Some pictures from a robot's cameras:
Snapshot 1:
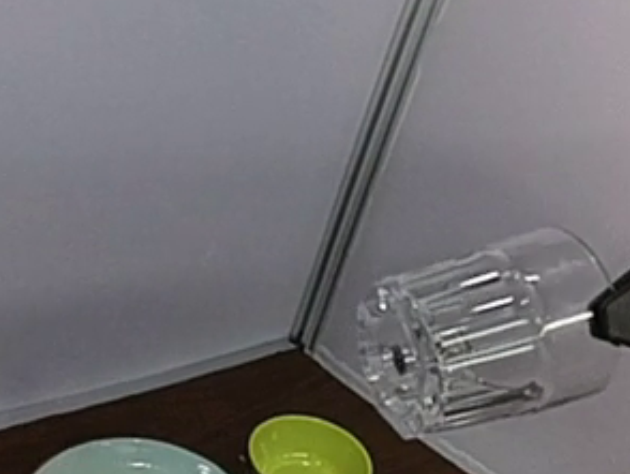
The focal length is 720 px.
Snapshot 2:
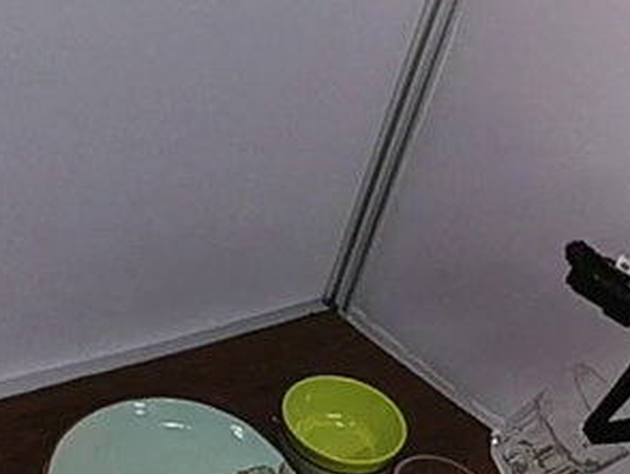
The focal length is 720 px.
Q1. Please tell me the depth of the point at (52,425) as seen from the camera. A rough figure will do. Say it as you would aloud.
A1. Six hundred seventeen millimetres.

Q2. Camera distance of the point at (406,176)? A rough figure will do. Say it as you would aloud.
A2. Nine hundred seventeen millimetres.

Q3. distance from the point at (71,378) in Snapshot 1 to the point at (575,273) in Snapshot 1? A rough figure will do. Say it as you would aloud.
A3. Five hundred eighty-seven millimetres.

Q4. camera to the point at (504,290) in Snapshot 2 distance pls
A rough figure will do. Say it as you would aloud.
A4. Eight hundred thirty-nine millimetres.

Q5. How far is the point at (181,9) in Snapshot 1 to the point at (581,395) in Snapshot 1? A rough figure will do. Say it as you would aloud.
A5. Four hundred eighty-four millimetres.

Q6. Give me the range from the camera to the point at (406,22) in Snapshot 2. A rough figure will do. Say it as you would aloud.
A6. Eight hundred twenty-seven millimetres.

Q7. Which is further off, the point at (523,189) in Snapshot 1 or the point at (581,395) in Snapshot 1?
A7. The point at (523,189) in Snapshot 1.

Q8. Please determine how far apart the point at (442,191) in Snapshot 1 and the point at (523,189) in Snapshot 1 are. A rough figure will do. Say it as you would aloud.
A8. One hundred seven millimetres.

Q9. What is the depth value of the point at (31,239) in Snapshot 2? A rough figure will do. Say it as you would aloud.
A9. Six hundred eleven millimetres.

